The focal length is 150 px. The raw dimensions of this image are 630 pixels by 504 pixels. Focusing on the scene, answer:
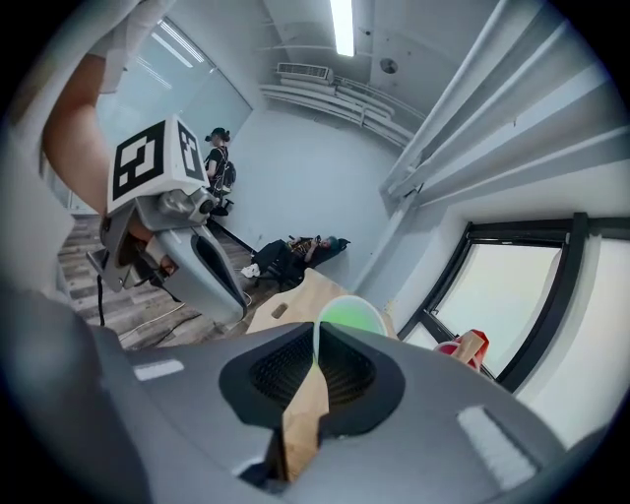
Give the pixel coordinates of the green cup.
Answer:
[351,316]

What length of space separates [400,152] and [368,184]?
0.820m

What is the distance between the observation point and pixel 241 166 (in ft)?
8.029

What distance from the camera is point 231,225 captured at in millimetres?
2581

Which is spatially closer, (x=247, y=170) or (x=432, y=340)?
(x=432, y=340)

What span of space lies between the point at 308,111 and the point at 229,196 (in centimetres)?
218.8

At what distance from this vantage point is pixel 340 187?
220.1 cm

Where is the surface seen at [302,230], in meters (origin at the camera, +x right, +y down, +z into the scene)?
(-0.233, -0.287, 2.347)

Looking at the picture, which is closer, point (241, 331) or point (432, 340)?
point (432, 340)

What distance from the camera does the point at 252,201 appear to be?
246.5 cm

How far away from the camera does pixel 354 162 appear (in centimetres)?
213.5

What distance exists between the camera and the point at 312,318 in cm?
58.9

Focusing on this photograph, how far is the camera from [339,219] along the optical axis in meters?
2.241

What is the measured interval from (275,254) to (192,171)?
5.043 ft

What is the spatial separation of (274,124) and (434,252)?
3.231 meters

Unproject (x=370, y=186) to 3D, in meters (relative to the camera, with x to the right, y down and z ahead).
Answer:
(0.822, -0.962, 2.129)

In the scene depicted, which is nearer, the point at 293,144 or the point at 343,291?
the point at 343,291

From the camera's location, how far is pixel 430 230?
1.132 metres

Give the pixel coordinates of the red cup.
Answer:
(446, 347)
